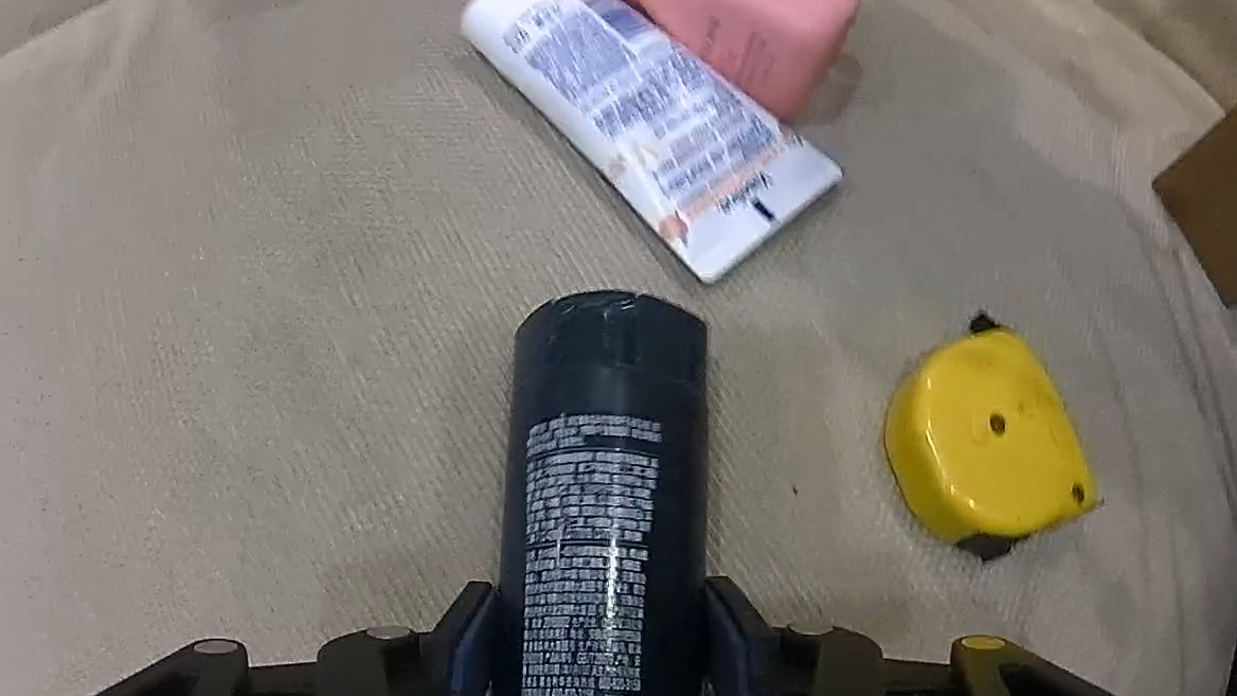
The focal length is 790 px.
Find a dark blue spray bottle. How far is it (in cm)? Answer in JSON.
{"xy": [604, 509], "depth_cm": 12.8}
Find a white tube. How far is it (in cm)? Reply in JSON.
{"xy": [657, 117], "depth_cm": 18.0}
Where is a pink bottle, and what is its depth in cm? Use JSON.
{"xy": [731, 0], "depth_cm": 18.4}
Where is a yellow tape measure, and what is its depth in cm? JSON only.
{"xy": [985, 461], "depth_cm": 15.1}
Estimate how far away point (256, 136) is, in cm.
19.4
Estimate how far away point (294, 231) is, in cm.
18.1
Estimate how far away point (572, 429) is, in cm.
13.5
